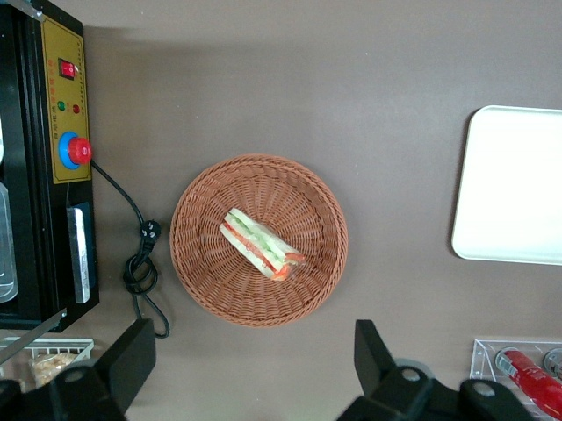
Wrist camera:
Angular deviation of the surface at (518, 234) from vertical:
90 degrees
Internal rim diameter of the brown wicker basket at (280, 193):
275 millimetres
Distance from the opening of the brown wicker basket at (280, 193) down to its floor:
45 millimetres
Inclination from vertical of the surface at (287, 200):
90 degrees
